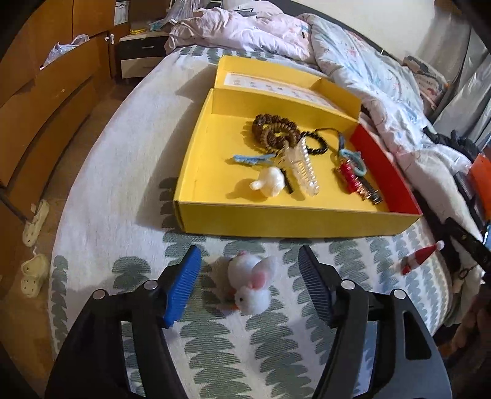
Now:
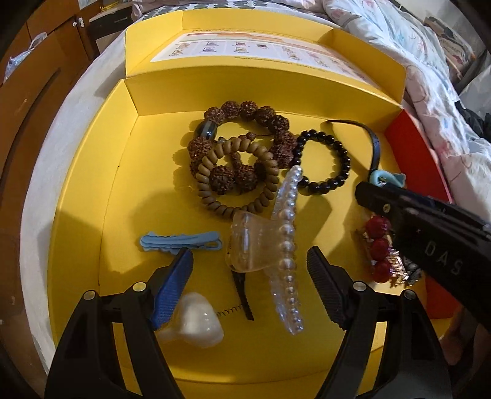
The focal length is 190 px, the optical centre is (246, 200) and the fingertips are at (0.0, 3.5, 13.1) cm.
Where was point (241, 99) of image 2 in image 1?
[273, 113]
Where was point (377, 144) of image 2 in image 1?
[342, 139]
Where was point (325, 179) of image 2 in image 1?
[315, 150]
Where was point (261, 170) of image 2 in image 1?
[288, 139]
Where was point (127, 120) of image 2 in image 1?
[209, 113]
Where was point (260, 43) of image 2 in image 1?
[279, 87]
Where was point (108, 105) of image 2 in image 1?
[209, 100]
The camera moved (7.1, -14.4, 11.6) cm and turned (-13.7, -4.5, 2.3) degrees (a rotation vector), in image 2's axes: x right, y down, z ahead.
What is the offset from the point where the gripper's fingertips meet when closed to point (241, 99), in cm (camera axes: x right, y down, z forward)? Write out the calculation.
Same point in image 1: (273, 113)
Lens distortion: too large to triangulate
Estimated depth ≈ 17.3 cm
Right of the camera ≈ -0.5 cm
Down from the camera ≈ -10.1 cm
Offset = (right, down, depth) - fingertips = (-0.5, -10.1, 17.3) - (0.0, 3.5, 13.1) = (-0.5, -13.6, 4.2) cm
Between the fingers? no
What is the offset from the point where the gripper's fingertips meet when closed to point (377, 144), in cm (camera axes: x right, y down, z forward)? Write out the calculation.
Same point in image 1: (342, 139)
Lens distortion: too large to triangulate
Estimated depth ≈ 14.6 cm
Right of the camera ≈ 12.7 cm
Down from the camera ≈ -5.4 cm
Offset = (right, down, depth) - fingertips = (12.7, -5.4, 14.6) - (0.0, 3.5, 13.1) = (12.7, -8.9, 1.5) cm
Between the fingers? no
